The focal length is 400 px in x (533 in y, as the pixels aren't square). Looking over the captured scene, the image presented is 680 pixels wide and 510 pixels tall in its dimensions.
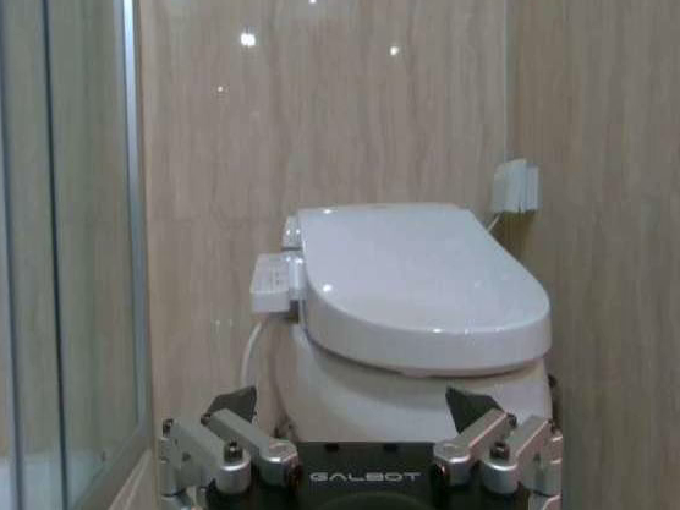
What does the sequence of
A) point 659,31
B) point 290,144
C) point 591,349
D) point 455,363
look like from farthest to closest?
point 290,144, point 591,349, point 659,31, point 455,363

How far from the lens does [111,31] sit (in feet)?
3.478

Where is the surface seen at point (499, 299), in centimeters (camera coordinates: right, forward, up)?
(21.8, 54.8, -4.5)

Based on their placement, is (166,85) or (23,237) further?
(166,85)

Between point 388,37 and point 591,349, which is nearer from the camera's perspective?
point 591,349

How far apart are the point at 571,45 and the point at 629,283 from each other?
1.531ft

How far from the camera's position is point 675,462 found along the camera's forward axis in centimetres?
76.5

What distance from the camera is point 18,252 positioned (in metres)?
0.609

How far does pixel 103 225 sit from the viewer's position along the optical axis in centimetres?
105.0

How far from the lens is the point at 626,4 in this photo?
2.827ft

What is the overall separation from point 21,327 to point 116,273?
18.23 inches

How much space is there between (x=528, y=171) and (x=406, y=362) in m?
0.846

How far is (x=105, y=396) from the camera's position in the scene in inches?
41.37

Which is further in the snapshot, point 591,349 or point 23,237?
point 591,349

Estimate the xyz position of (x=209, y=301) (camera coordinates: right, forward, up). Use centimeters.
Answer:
(-37.0, 111.0, -9.8)

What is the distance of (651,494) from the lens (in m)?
0.809

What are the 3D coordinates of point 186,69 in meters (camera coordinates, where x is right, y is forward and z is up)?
(-0.429, 1.099, 0.388)

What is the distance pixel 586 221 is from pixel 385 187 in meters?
0.523

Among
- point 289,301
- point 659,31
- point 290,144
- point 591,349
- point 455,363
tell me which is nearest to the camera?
point 455,363

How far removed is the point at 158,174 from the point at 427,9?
0.881 metres

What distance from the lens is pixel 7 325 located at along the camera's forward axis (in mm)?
584

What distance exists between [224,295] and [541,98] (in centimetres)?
97.9

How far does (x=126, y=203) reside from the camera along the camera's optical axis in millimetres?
1063
